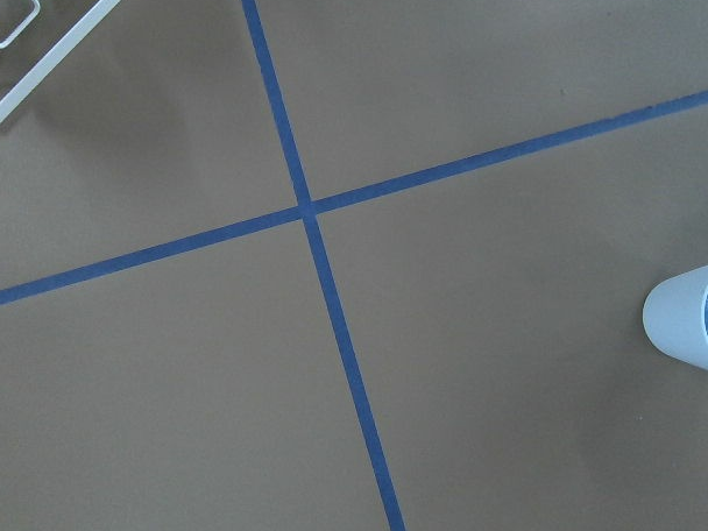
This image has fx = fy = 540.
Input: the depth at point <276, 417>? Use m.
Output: 0.378
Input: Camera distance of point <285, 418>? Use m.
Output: 0.378
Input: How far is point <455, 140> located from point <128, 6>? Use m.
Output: 0.260
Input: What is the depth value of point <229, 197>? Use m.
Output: 0.389
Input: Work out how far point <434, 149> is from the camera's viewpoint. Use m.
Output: 0.394
